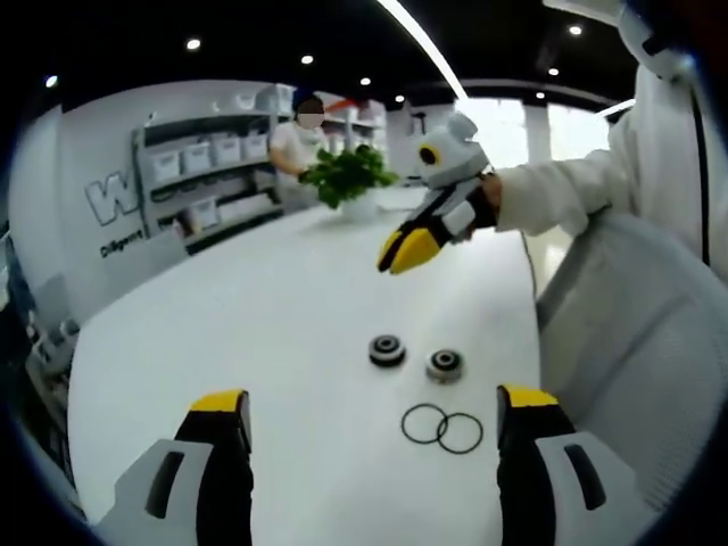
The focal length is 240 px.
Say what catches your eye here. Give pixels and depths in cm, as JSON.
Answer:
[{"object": "wheels", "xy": [445, 365], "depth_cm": 23.1}]

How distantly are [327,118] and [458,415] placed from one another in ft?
11.430

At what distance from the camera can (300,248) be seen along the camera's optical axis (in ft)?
2.323

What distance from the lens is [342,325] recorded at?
0.345 metres

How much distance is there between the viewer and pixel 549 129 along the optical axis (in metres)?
3.207

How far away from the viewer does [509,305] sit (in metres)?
0.337

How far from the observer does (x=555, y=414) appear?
6.3 centimetres

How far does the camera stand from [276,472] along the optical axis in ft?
0.494

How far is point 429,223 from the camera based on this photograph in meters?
0.223

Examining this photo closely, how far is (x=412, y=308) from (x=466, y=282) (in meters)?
0.128

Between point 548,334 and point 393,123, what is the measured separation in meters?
5.562

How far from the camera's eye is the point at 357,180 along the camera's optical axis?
32.31 inches

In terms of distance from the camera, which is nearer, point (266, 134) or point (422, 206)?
point (422, 206)

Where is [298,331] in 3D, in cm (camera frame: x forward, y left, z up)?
(34.2, 10.5, -7.8)

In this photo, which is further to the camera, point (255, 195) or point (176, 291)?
point (255, 195)

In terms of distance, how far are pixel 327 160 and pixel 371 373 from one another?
81.8 cm

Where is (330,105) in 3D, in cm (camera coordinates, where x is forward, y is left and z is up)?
(330.0, 65.8, 293.5)

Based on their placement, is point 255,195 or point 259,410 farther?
point 255,195
